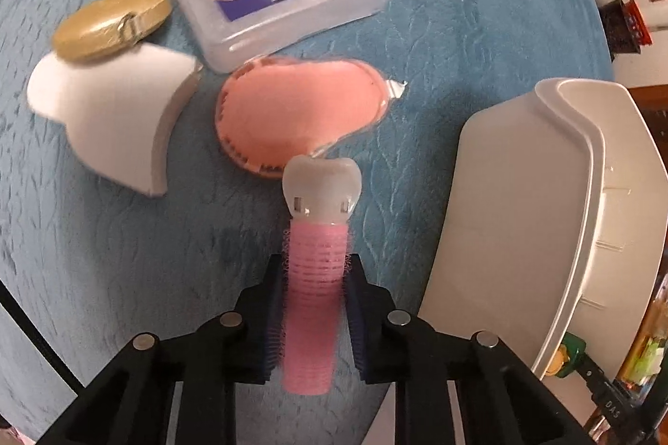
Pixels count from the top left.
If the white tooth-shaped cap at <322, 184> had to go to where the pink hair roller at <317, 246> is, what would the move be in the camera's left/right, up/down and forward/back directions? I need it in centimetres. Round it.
left: 0, down: 2, forward: 0
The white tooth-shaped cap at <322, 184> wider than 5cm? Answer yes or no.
No
